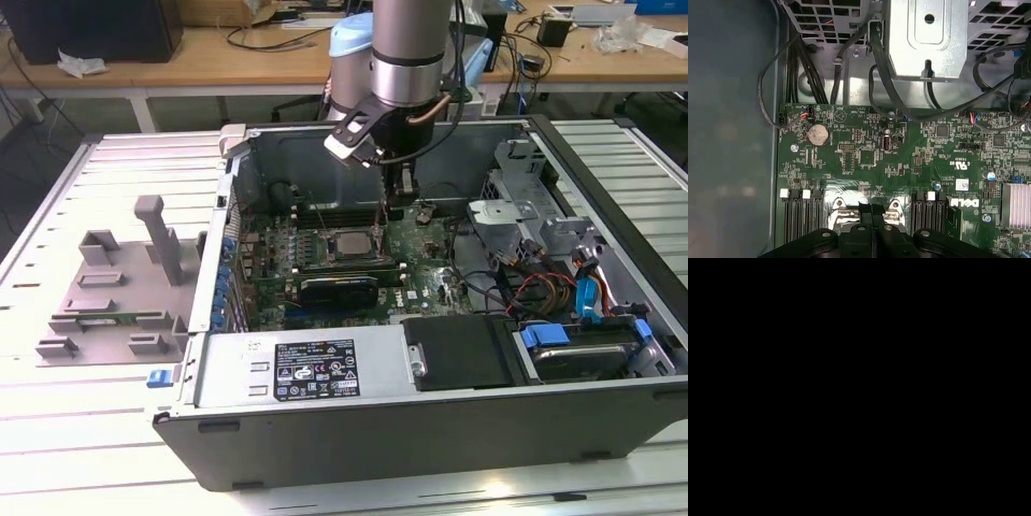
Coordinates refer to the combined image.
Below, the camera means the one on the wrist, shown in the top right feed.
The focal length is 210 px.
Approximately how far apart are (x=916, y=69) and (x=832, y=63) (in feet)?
0.40

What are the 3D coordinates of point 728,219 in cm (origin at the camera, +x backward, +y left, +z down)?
(-13.6, 8.4, 5.6)

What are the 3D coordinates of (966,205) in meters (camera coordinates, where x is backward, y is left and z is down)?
(-0.214, -0.110, 0.074)

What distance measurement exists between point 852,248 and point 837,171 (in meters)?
0.13

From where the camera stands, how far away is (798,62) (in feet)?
0.74

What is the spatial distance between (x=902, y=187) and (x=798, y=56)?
0.571 ft

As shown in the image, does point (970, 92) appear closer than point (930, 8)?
No

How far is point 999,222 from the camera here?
21.4cm

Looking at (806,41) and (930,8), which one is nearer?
(930,8)

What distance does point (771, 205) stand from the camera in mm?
204

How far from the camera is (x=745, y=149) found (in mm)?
154

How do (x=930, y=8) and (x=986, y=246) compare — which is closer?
(x=930, y=8)

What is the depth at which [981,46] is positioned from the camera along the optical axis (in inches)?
8.24

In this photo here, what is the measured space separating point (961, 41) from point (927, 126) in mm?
98

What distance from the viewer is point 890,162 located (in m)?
0.21

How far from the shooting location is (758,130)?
0.572 feet

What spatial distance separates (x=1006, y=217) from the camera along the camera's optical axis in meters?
0.21
